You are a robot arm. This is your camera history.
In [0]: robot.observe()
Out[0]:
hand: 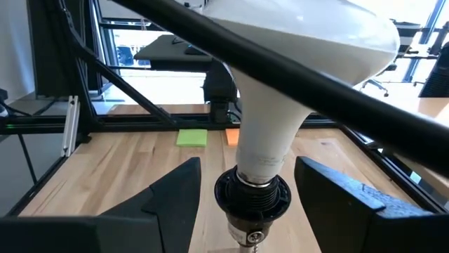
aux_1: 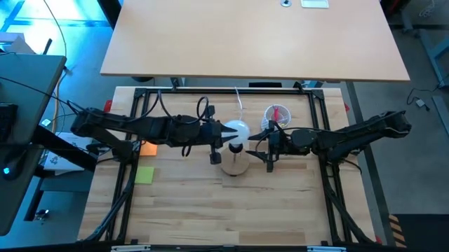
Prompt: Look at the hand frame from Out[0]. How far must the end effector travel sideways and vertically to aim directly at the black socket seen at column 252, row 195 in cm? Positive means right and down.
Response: (+0.4, +3.2)

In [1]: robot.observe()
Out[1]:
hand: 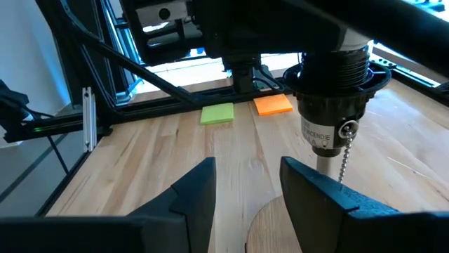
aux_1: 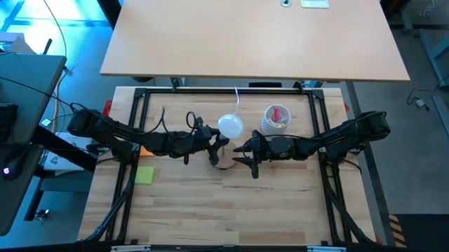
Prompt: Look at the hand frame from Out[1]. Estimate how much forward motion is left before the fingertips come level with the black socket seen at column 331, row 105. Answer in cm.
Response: 5.7

